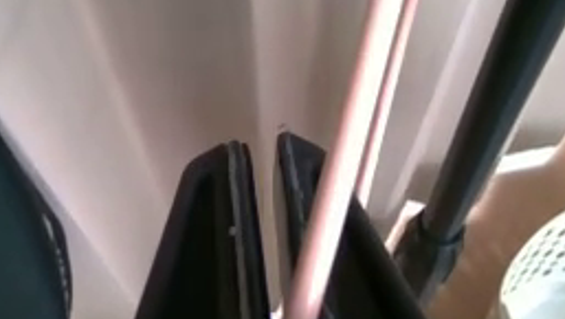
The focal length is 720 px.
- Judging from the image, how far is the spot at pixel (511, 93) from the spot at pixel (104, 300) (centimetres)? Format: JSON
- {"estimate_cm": 73.9}
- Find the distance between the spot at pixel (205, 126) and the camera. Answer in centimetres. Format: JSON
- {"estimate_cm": 71.6}
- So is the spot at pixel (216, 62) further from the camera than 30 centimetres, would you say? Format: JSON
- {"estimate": true}
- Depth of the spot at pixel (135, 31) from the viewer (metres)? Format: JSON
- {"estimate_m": 0.578}
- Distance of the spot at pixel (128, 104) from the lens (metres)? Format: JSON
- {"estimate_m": 0.649}
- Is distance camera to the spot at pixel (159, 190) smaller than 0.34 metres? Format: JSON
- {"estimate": false}
